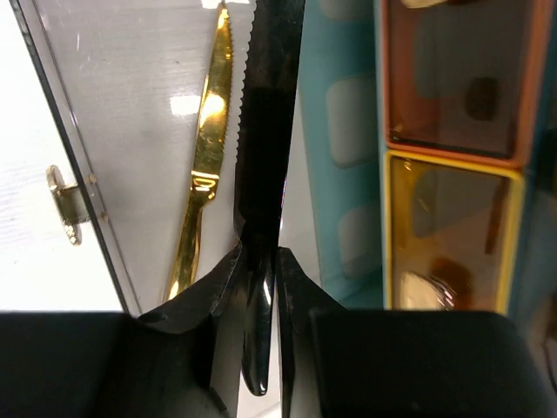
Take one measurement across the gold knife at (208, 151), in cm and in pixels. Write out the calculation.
Actual span ≈ 1.9 cm
Edge pixels: (195, 149), (223, 154)
Span in pixels = √((223 - 195)² + (154 - 149)²) = 28 px
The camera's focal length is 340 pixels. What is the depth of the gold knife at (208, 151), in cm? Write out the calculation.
Distance = focal length · actual span / span in pixels = 340 · 1.9 / 28 = 23.1 cm
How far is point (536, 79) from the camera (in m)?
0.12
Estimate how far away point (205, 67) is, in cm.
20.5
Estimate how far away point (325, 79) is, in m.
0.25
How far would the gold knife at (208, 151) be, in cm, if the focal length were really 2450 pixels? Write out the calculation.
Distance = focal length · actual span / span in pixels = 2450 · 1.9 / 28 = 166.2 cm
